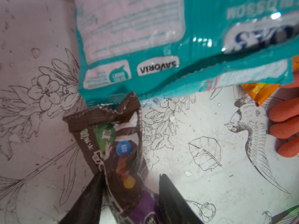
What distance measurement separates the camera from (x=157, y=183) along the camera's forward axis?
0.399 ft

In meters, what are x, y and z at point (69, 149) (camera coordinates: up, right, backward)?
(-0.027, -0.061, -0.088)

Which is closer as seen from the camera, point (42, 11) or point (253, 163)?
point (42, 11)

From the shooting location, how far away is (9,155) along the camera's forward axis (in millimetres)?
73

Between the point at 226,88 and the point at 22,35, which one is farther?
the point at 226,88

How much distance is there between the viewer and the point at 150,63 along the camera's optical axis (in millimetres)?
66

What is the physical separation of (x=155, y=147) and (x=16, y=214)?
11.3 centimetres

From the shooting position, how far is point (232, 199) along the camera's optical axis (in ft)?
0.53

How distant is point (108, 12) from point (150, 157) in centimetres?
10.5

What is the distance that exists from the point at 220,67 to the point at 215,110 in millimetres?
90

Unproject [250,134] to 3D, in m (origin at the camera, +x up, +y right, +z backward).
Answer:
(-0.025, 0.120, -0.172)

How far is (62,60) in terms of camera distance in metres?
0.08

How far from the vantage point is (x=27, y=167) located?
7.8 centimetres

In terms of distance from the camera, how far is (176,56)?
0.214 feet

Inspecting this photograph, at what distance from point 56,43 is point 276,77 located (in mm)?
175

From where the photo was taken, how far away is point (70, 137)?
0.290ft

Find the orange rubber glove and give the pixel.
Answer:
[292, 124]

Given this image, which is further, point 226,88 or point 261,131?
point 261,131
